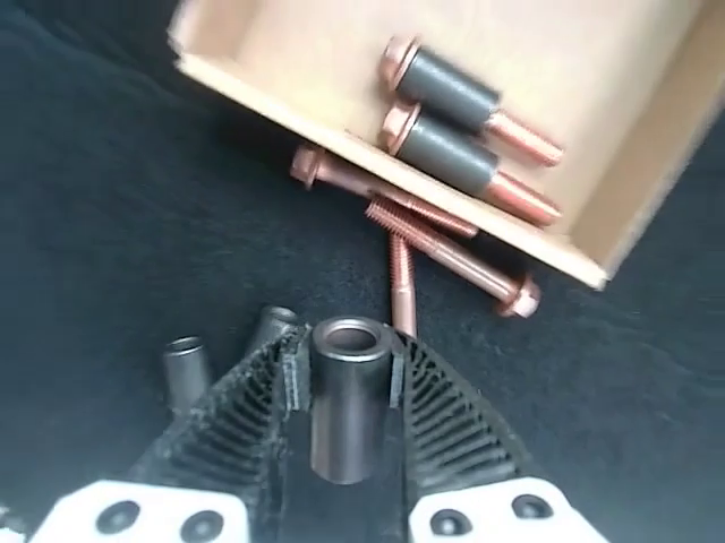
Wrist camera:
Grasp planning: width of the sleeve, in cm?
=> roughly 1.9 centimetres
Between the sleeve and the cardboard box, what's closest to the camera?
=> the sleeve
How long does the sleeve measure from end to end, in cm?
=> roughly 4.2 centimetres
